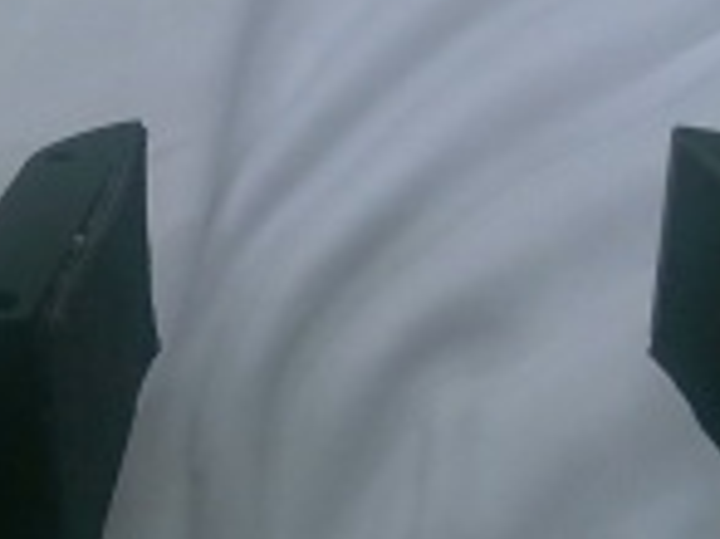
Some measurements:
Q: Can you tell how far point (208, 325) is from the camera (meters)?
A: 0.127 m
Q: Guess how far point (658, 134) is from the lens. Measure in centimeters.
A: 14.5 cm
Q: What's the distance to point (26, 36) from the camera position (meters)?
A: 0.138 m
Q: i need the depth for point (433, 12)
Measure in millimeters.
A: 147 mm
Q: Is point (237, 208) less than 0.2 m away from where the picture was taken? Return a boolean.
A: true
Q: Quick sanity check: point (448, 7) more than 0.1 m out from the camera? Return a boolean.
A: true
